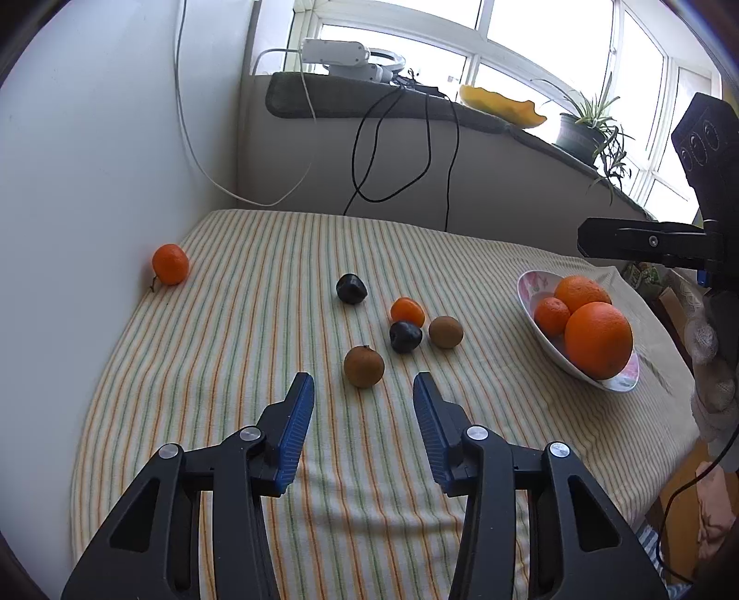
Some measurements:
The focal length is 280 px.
The striped cloth located at (211, 349) and the small orange fruit located at (599, 340) sit about 29.2 cm from each other.
The true width of the brown round fruit located at (363, 363) is 2.6 cm.
